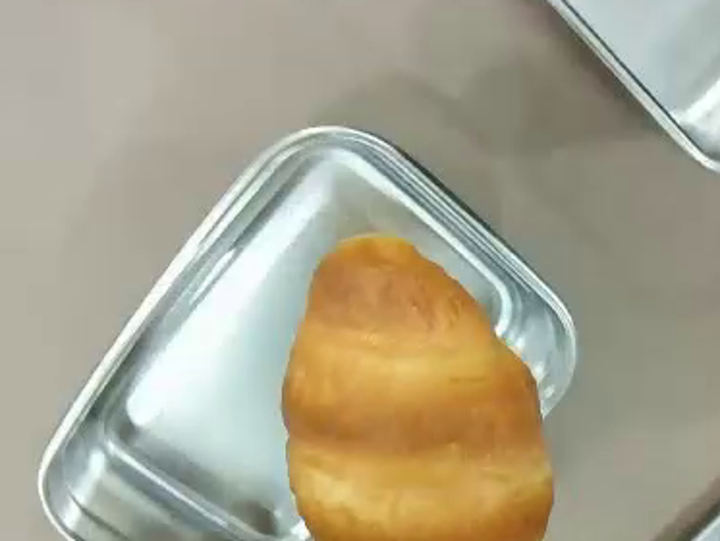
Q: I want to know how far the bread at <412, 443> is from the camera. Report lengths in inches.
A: It's 4.3in away.
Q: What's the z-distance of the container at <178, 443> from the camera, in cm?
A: Depth: 28.6cm.
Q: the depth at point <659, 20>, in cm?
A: It's 24.7cm away.
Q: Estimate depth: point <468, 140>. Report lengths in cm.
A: Roughly 26.0cm.
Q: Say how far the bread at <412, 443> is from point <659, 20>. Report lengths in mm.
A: ~216mm
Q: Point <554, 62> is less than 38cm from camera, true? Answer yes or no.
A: Yes.
